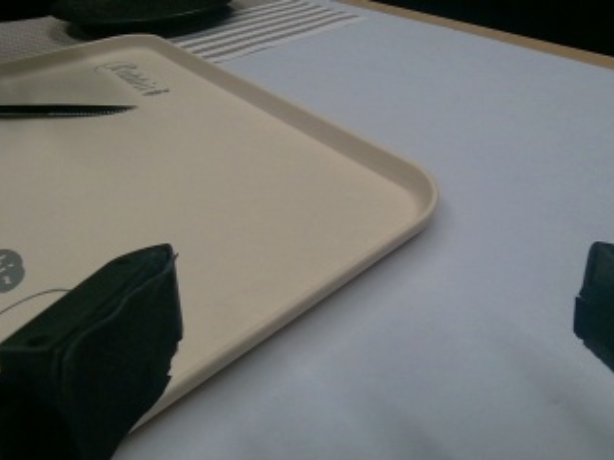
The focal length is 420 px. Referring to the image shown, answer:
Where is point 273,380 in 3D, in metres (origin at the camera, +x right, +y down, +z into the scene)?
(-0.011, 0.052, 0.145)

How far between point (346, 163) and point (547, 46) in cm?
31.6

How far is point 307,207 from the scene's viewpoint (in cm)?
21.3

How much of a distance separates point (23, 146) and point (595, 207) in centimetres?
34.1

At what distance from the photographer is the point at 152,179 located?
0.794 ft

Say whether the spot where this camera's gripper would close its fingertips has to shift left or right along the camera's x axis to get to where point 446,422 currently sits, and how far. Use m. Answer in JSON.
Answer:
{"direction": "right", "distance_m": 0.026}

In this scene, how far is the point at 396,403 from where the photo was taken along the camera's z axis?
13.5cm

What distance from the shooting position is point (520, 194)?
0.215m

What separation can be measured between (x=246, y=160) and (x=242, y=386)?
0.144 meters

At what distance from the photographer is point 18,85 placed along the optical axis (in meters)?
0.362

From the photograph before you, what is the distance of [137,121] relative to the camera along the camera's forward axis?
299mm

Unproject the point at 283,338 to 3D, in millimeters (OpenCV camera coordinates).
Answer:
(-9, 41, 157)

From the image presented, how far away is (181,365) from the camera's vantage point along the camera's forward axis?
150 millimetres

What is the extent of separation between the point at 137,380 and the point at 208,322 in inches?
3.55

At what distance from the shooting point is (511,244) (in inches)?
7.35

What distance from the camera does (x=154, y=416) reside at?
0.452ft

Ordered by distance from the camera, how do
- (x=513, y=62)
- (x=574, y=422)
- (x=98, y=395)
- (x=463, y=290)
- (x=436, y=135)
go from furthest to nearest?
(x=513, y=62) → (x=436, y=135) → (x=463, y=290) → (x=574, y=422) → (x=98, y=395)

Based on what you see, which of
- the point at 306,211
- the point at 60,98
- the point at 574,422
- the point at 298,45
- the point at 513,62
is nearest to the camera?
the point at 574,422

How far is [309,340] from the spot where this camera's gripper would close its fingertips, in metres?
0.059

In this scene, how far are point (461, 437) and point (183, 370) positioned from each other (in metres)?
0.095

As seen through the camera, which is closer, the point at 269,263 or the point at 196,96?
the point at 269,263

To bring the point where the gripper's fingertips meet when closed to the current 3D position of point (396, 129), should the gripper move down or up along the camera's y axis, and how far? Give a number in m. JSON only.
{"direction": "up", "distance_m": 0.074}

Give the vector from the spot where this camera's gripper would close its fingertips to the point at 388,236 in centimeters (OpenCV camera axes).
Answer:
(1.8, -0.4, 6.8)

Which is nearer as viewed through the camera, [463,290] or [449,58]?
[463,290]

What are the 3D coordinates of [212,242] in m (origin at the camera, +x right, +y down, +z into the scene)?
(-0.044, 0.006, 0.199)

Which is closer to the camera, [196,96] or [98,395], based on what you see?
[98,395]

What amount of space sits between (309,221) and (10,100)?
0.928ft
